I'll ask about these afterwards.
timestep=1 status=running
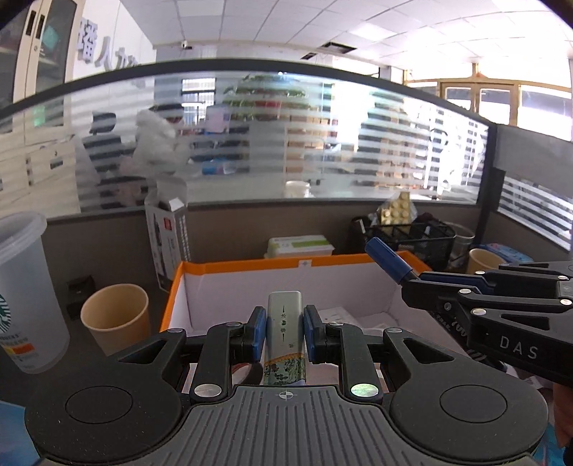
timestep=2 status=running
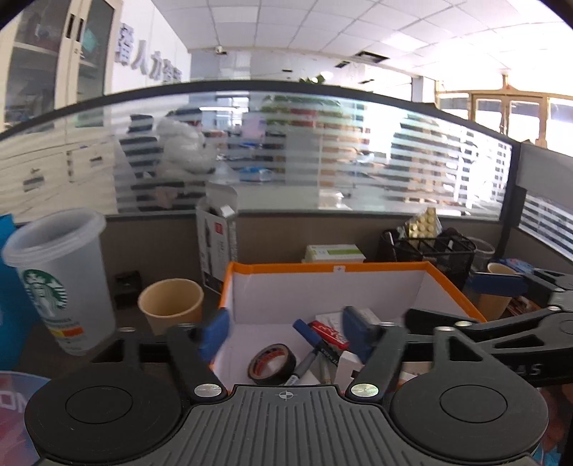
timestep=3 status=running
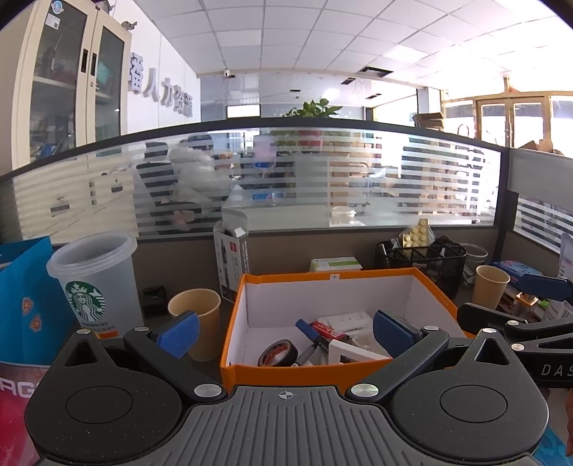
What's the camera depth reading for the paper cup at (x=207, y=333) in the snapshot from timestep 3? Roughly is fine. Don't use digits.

Thirty-four centimetres

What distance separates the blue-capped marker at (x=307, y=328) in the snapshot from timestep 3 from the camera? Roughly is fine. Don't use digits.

Thirty-six centimetres

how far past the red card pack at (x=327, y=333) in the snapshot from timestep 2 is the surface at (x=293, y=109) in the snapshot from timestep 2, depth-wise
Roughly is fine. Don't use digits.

Eight centimetres

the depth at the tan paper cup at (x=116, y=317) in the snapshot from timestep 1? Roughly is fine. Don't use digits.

Twenty-five centimetres

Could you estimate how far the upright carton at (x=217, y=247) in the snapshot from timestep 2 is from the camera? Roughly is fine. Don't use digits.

Forty centimetres

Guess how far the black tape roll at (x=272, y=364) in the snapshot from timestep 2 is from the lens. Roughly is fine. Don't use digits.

Twenty-eight centimetres

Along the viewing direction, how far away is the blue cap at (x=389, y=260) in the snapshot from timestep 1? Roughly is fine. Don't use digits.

Eighteen centimetres

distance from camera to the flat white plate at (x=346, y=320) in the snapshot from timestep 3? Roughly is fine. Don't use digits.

Forty centimetres

